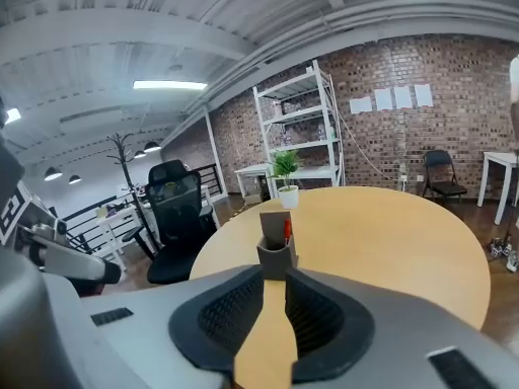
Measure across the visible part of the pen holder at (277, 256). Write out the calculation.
Real size ≈ 16.8 cm
Opposite edges: (270, 213), (282, 279)
Size in pixels = √((282 - 270)² + (279 - 213)²) = 67 px
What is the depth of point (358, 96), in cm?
177.4
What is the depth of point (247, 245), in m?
0.529
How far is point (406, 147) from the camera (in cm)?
165.3
